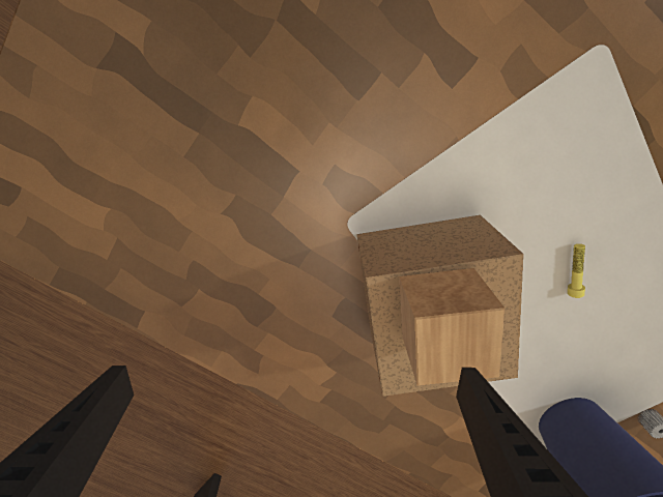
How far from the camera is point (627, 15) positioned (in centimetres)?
24.7

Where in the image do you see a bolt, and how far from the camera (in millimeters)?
(577, 272), 312 millimeters

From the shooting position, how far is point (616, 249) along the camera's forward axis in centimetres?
31.5

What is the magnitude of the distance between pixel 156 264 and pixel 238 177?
0.101 metres

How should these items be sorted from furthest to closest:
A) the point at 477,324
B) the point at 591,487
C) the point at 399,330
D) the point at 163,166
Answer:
1. the point at 591,487
2. the point at 163,166
3. the point at 399,330
4. the point at 477,324

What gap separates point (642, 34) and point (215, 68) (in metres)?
0.277

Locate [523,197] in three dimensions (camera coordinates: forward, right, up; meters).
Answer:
(0.295, 0.145, 0.039)

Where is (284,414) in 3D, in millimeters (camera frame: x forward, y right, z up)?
(1472, -178, -627)

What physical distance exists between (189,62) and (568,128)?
263 mm

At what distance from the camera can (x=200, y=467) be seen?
158.1 cm

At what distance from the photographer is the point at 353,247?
12.20 inches

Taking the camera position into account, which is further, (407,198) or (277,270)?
(277,270)

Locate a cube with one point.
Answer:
(451,325)

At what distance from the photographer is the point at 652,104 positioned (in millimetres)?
270

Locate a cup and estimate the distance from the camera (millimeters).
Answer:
(599, 451), 322 millimeters

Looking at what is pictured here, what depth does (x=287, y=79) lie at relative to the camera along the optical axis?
25.9 cm

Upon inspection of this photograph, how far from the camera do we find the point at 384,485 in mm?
1649

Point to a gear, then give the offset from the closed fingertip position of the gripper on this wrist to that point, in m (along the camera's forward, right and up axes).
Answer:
[652,422], offset (0.258, 0.322, -0.128)

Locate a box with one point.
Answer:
(431, 257)

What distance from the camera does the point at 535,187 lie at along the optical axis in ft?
0.959

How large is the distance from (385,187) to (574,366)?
25.3cm

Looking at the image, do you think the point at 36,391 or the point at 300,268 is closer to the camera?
the point at 300,268
